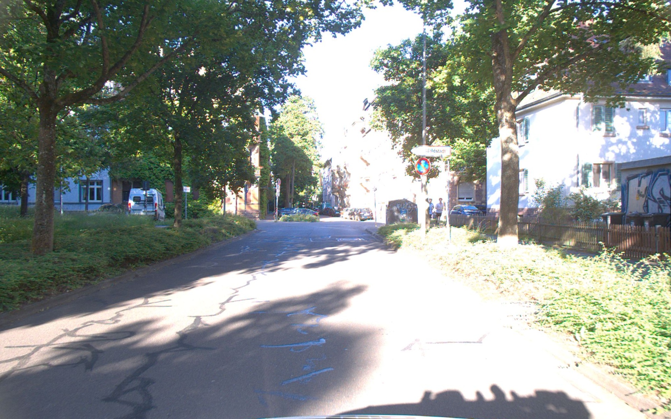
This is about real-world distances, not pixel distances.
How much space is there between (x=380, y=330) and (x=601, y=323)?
2.62 m

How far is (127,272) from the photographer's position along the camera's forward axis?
13.0 meters

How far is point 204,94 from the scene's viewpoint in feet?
69.6

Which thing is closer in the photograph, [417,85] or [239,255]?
[239,255]

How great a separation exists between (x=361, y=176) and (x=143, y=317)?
69.0m

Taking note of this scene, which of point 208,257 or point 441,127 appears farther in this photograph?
point 441,127

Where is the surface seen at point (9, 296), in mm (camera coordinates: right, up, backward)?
(-4928, -1282, -8400)

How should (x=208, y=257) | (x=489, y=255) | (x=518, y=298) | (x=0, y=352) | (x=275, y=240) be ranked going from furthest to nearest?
(x=275, y=240) > (x=208, y=257) > (x=489, y=255) > (x=518, y=298) > (x=0, y=352)

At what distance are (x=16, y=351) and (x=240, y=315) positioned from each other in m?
2.89

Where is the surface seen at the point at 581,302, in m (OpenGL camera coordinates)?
(2.87, -1.10, -6.74)

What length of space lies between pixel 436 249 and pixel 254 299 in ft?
26.9

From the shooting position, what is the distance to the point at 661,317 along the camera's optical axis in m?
5.56

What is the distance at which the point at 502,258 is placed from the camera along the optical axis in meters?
11.1

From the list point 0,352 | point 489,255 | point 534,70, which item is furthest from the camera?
point 534,70

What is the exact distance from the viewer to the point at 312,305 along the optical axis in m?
9.06

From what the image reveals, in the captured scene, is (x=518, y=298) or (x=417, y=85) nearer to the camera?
(x=518, y=298)

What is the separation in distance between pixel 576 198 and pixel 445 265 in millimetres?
16834

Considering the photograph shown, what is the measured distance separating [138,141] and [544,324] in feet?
68.5

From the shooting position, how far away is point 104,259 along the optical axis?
1235cm

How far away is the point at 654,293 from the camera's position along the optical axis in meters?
6.21

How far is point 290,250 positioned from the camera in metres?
20.6

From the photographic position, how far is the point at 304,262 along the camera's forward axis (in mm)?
15775

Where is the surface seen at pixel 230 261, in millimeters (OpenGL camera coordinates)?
(-3238, -1553, -16547)
